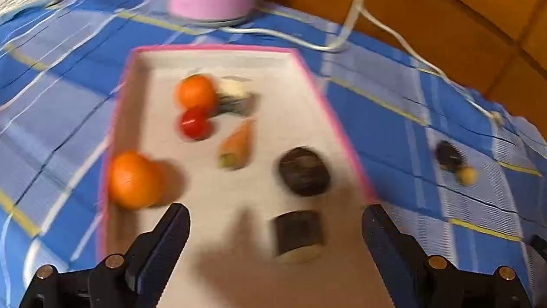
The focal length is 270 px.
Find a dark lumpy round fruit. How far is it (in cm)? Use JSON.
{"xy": [302, 171], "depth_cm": 19.8}
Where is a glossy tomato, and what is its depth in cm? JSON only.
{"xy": [193, 123], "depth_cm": 21.1}
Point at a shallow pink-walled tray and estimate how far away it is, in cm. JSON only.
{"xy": [326, 306], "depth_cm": 15.3}
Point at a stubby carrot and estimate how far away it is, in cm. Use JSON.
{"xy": [234, 151], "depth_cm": 20.1}
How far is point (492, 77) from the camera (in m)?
0.470
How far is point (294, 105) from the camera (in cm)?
28.3
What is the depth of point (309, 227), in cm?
16.0
